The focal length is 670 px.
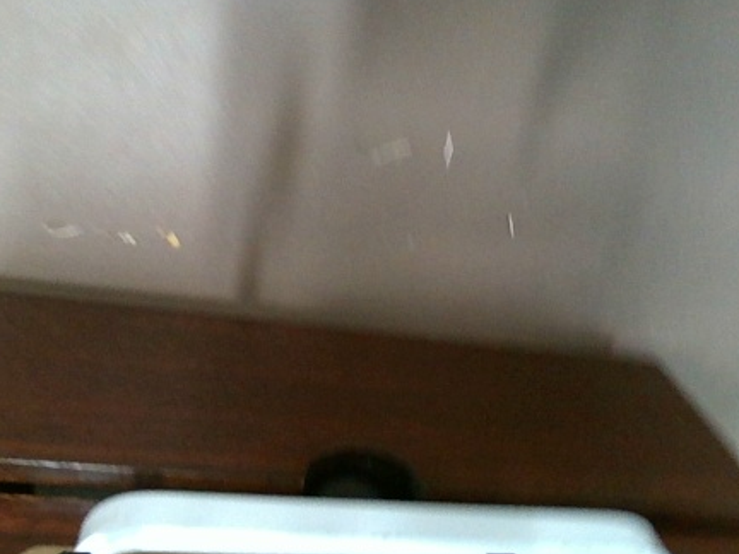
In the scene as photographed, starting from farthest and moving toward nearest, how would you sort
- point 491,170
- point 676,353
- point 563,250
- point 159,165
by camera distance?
point 676,353
point 563,250
point 491,170
point 159,165

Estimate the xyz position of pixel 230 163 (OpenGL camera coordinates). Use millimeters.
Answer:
(-58, 47, -275)

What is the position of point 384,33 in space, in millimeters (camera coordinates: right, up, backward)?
(5, 93, -260)

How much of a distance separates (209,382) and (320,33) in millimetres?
140

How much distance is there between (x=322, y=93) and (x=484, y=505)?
167mm

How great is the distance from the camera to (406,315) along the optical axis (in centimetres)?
31.9

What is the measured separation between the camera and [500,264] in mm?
313

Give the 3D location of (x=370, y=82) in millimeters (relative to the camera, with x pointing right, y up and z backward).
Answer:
(0, 76, -268)

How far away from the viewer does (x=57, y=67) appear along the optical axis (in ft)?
0.817

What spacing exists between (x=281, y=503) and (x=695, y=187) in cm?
24.0

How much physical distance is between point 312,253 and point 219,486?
12.2 cm

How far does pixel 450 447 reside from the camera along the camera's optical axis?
0.801ft

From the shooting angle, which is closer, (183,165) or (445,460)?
(445,460)

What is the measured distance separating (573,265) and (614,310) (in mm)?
36

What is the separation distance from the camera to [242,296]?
30.3 cm

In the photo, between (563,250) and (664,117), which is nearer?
(664,117)

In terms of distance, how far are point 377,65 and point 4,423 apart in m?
0.188

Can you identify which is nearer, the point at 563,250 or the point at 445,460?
the point at 445,460

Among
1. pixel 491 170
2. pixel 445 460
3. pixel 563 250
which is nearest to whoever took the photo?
pixel 445 460

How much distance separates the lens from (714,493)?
0.821 feet

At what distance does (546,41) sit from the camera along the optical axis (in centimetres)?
27.0

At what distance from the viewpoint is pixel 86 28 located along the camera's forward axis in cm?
24.5

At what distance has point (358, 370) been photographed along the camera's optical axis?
0.281 meters
